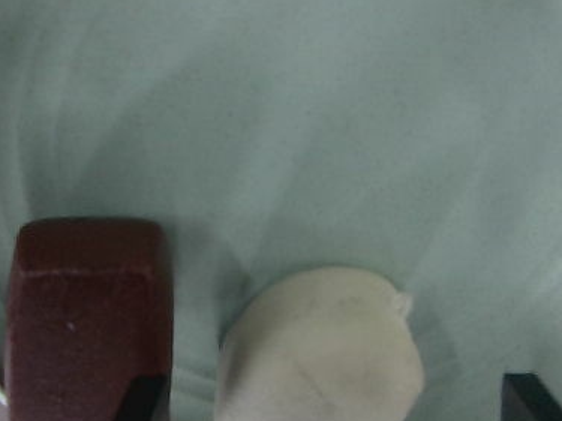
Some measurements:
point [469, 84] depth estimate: 17 centimetres
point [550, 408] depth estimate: 14 centimetres
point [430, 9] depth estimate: 16 centimetres
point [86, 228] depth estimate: 16 centimetres
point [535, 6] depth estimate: 16 centimetres
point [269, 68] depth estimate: 16 centimetres
